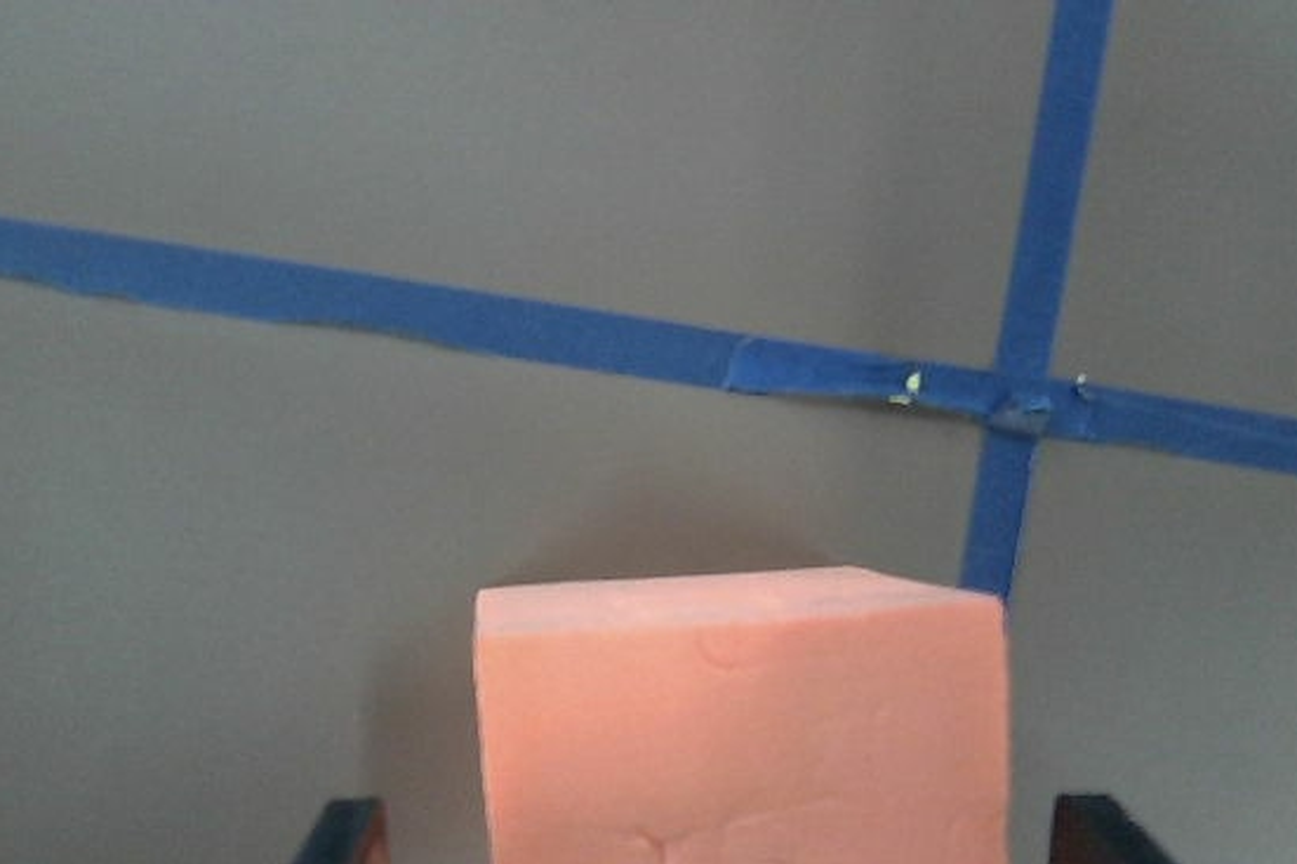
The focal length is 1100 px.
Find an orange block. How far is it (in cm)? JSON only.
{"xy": [749, 766], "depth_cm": 12.2}
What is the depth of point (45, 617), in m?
0.172
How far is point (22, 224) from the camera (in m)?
0.168
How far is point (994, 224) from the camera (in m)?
0.186
